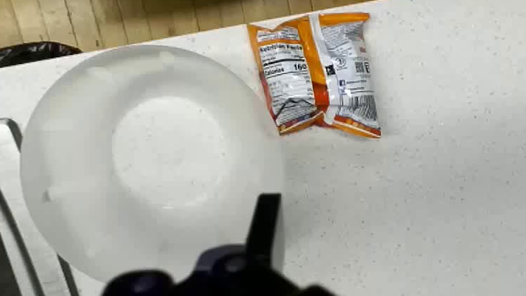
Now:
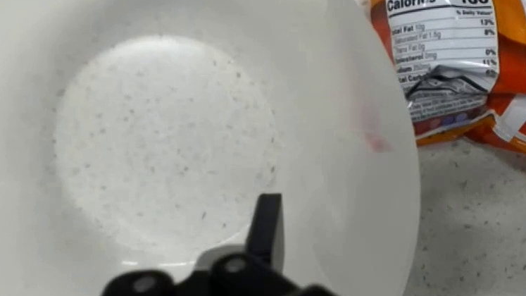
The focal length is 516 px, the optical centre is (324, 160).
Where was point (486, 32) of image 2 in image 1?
[307, 81]
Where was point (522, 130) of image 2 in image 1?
[335, 119]
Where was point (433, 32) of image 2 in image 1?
[285, 84]
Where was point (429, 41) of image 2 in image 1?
[284, 88]
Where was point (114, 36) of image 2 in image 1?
[137, 100]
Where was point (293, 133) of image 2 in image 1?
[231, 135]
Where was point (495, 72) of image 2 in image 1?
[313, 98]
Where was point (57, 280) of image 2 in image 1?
[125, 223]
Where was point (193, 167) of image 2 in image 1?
[184, 158]
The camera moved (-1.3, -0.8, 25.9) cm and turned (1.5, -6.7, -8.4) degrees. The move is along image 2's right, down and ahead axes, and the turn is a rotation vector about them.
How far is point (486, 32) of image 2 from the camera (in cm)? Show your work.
Match in image 1: (307, 81)
Lens distortion: small
With the camera's turn undone = (307, 81) rotated by (-1.5, 6.7, 8.4) degrees = (378, 97)
Shift in x = 378 - 486 = -108 px
Pixels from centre = 378 - 324 = 54 px
Depth = (focal length × move right - pixels from centre × move ahead) / shift = (516 × (-1.3) - 54 × 25.9) / (-108) = (-670.8 - 1398.6) / (-108) = -2069.4 / (-108) = 19.2 cm
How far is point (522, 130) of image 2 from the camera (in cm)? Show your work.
Match in image 1: (335, 119)
Lens distortion: small
With the camera's turn undone = (335, 119) rotated by (-1.5, 6.7, 8.4) degrees = (400, 139)
Shift in x = 400 - 522 = -122 px
Pixels from centre = 400 - 324 = 76 px
Depth = (focal length × move right - pixels from centre × move ahead) / shift = (516 × (-1.3) - 76 × 25.9) / (-122) = (-670.8 - 1968.4) / (-122) = -2639.2 / (-122) = 21.6 cm
